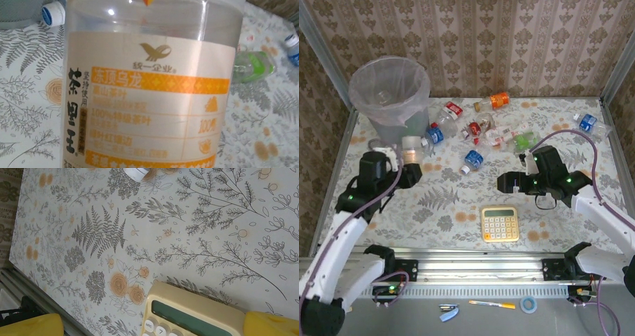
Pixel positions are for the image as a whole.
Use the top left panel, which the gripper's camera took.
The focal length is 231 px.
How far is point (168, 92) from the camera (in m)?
0.060
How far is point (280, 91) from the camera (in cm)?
57.7
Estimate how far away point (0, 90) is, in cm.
28.5
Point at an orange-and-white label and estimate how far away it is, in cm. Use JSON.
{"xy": [146, 109], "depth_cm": 6.0}
